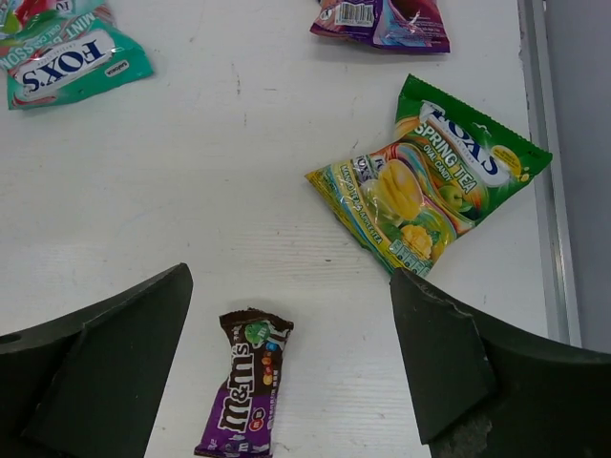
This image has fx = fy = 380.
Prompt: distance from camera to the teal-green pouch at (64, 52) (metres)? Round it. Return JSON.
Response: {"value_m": 0.33}

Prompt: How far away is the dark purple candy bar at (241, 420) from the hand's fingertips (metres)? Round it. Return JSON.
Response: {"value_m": 0.20}

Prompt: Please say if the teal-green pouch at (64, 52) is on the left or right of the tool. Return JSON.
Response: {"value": "left"}

